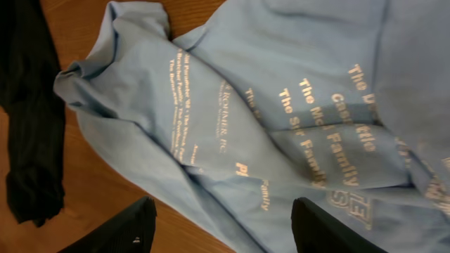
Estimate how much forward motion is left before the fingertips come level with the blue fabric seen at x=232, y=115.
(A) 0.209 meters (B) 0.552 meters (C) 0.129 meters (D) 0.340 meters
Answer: (C) 0.129 meters
